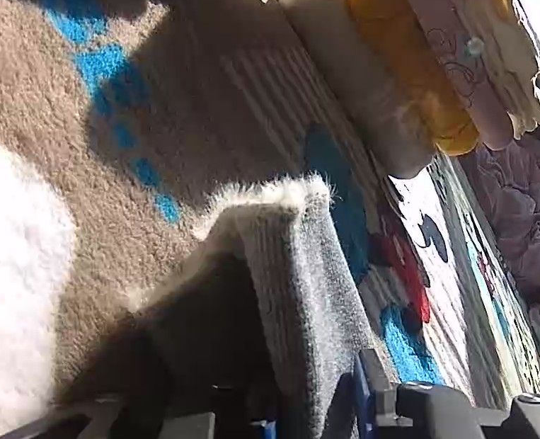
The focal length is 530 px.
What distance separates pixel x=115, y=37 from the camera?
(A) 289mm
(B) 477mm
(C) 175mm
(C)
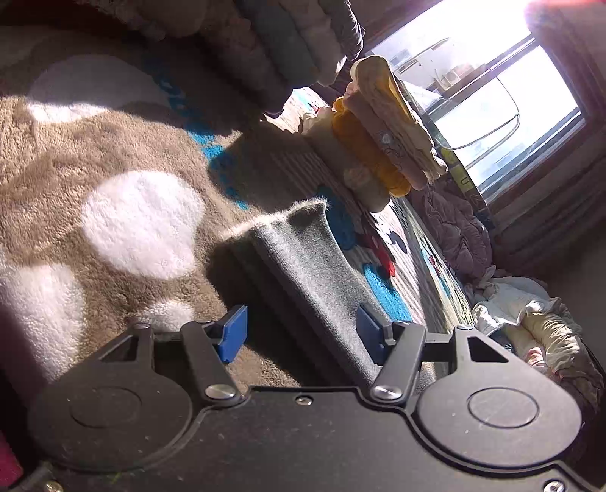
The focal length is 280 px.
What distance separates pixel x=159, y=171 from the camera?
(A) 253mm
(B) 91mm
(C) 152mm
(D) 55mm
(C)
